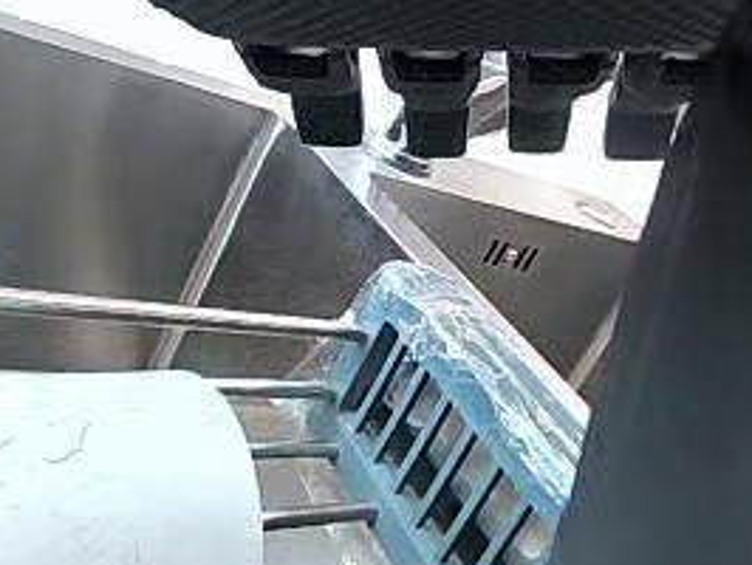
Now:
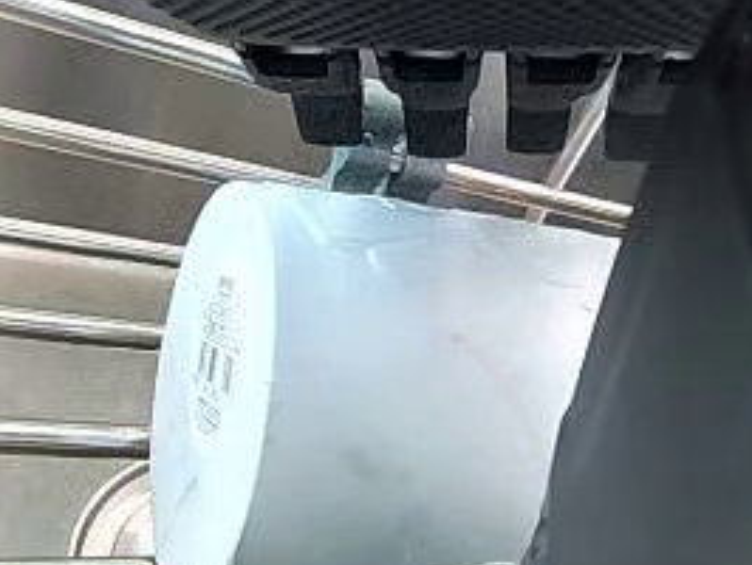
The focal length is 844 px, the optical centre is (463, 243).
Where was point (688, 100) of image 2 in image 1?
on the gripper
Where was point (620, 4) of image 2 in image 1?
on the gripper
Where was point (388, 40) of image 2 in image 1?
on the gripper
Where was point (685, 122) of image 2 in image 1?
on the gripper
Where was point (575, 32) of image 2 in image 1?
on the gripper
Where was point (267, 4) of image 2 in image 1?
on the gripper
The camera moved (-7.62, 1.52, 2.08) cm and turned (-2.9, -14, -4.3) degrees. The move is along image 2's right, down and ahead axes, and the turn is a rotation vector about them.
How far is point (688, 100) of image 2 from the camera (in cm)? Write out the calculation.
Same point in image 1: it moves with the camera, so can't triangulate
Estimated depth ≈ 6.2 cm
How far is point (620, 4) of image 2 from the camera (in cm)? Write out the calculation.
Same point in image 1: it moves with the camera, so can't triangulate
Estimated depth ≈ 6.2 cm
